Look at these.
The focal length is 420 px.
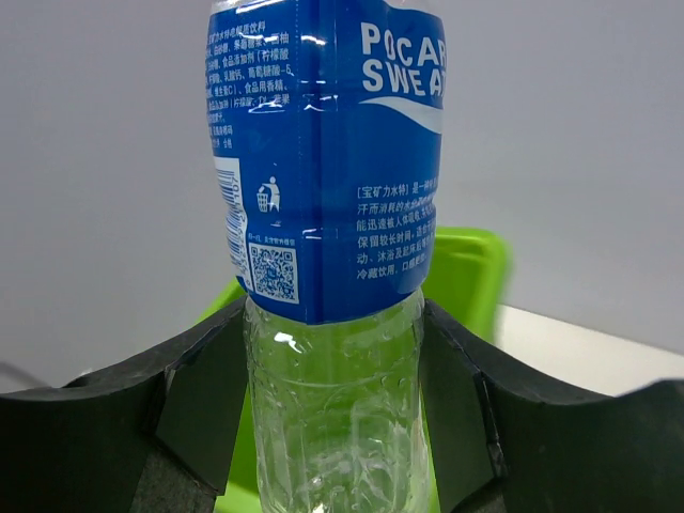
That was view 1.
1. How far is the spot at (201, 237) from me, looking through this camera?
around 81.1 centimeters
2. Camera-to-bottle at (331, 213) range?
around 9.1 centimeters
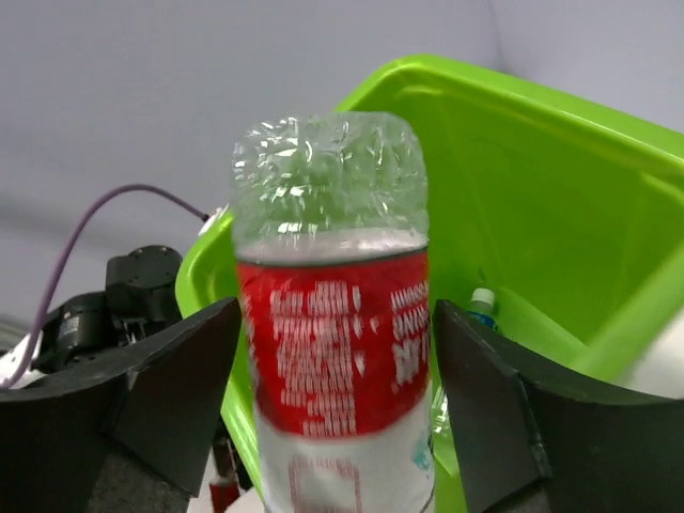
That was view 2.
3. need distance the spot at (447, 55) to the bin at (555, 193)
around 51.9 centimeters
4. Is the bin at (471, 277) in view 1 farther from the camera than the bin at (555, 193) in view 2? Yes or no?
yes
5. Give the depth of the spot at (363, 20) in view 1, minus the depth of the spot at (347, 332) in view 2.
-4.3 centimeters
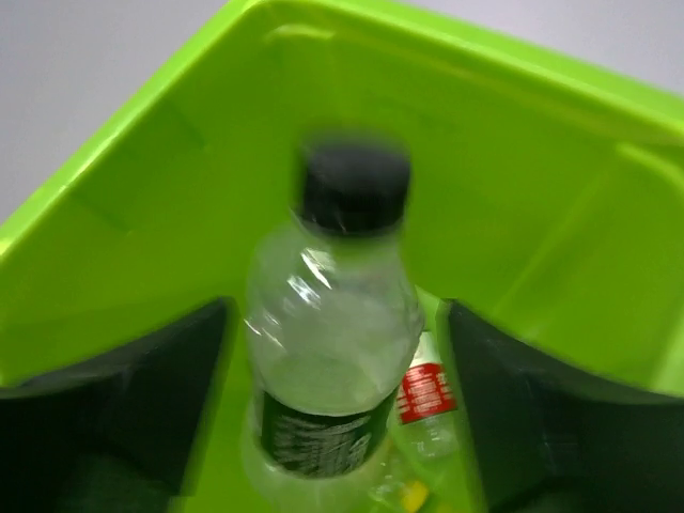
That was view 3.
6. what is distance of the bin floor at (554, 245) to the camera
around 28.5 centimeters
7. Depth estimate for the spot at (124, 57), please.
around 52.5 centimeters
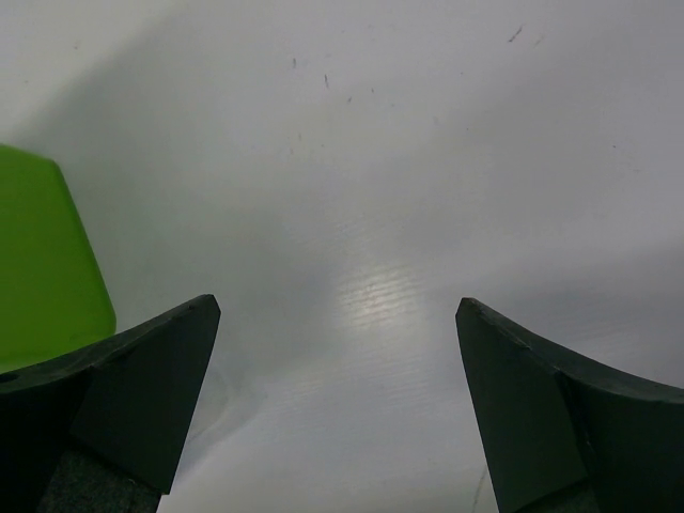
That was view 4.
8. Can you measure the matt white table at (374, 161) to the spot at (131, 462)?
around 27.3 centimeters
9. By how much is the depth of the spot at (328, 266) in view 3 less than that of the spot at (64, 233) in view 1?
48.8 centimeters
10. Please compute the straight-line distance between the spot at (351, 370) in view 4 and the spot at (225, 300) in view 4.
around 12.7 centimeters
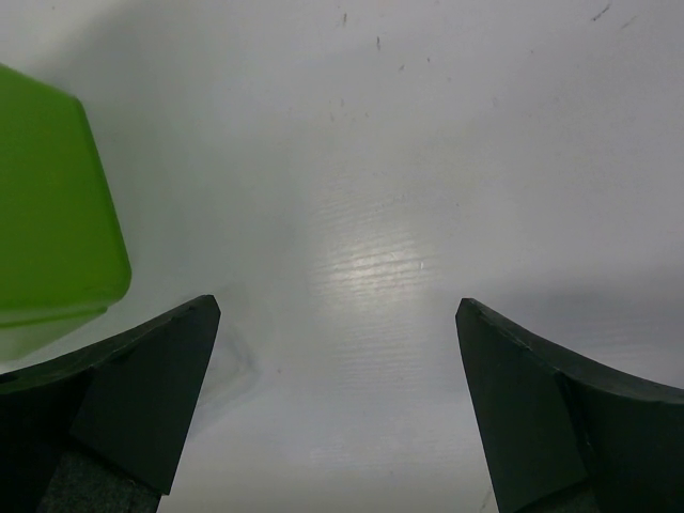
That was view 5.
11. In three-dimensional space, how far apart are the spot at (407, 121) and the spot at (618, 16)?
around 14.5 centimeters
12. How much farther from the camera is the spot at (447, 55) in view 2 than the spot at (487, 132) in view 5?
46.2 centimeters
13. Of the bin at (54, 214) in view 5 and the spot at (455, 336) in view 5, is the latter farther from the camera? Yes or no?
no
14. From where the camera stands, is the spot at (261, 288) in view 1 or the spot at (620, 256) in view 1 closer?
the spot at (261, 288) in view 1
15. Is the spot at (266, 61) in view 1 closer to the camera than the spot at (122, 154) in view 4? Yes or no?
yes
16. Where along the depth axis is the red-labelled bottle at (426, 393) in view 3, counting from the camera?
around 43.5 centimeters
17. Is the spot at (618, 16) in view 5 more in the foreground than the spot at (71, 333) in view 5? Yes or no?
yes
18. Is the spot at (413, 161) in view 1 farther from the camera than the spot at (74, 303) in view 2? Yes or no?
no
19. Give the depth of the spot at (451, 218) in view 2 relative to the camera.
around 48.8 centimeters
